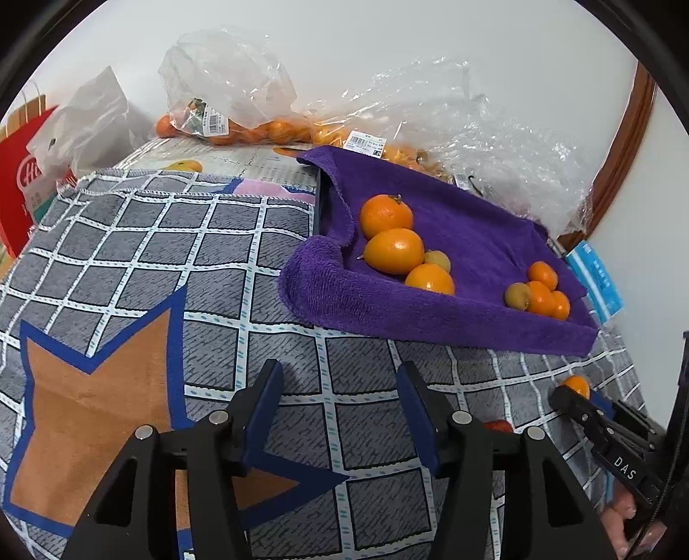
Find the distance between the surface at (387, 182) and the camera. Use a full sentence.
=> The surface at (387, 182) sits 27.5 centimetres from the camera.
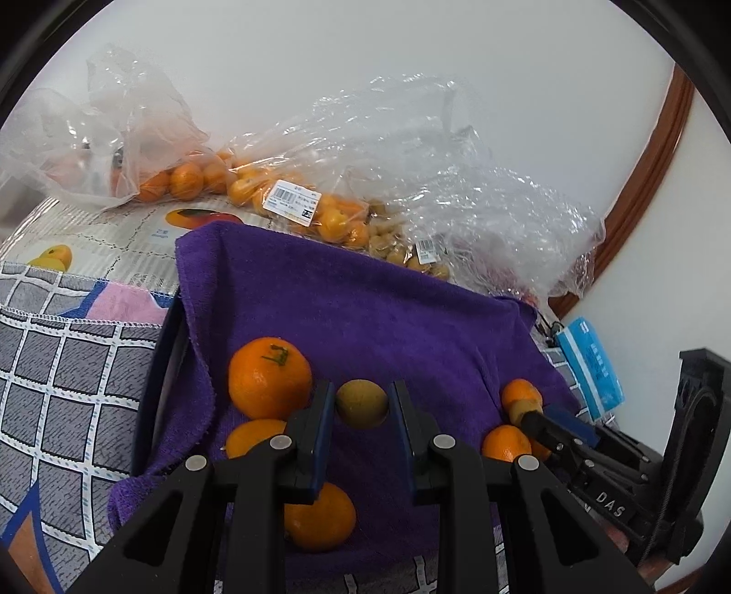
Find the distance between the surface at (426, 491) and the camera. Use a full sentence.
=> The surface at (426, 491) sits 6.3 centimetres from the camera.
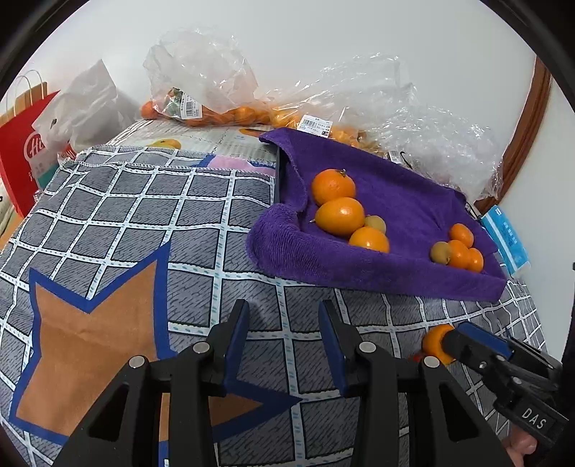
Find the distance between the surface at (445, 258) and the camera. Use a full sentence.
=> The surface at (445, 258) sits 19.0 centimetres from the camera.
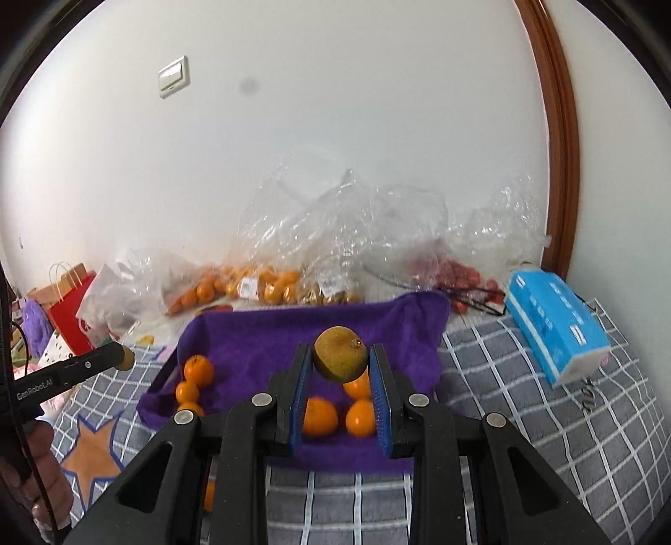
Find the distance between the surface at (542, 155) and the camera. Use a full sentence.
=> The surface at (542, 155) sits 36.4 centimetres from the camera.
